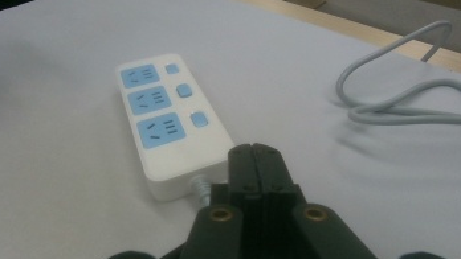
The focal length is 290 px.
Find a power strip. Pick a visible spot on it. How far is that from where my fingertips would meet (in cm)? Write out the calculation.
Where the fingertips would meet: pixel (248, 164), depth ≈ 11.2 cm
Power strip: pixel (184, 144), depth ≈ 22.4 cm
Forward = object depth - fingertip depth = 22.4 - 11.2 = 11.2 cm
Right of the fingertips ≈ -4.1 cm
Down from the fingertips ≈ -0.9 cm
Total distance = √(forward² + right² + down²) = √(11.2² + (-4.1)² + (-0.9)²) = 12.0 cm
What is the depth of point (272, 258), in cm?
8.2
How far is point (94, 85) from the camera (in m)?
0.33
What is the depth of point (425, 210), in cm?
21.8
